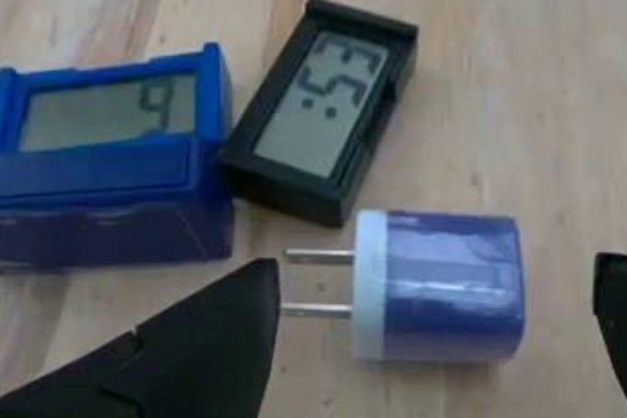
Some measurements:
Q1. Across and up/down, how far is the black clock at (x=323, y=96) from where the TCP is pointing (inches)? Digits only. Count left and up as positive.
A1. (1.0, 0.9)

Q2. So is the blue clock at (x=74, y=179) left of the fingers, or right of them?
A2. left

Q3. How deep is the small blue wall plug at (x=440, y=283) relative to the fingertips, in the gripper's pointing direction (inches)? Digits only.
A3. 0.2

Q4. In gripper-forward terms, how far away is the black clock at (x=323, y=96) from the tips (inches)? Digits only.
A4. 2.4

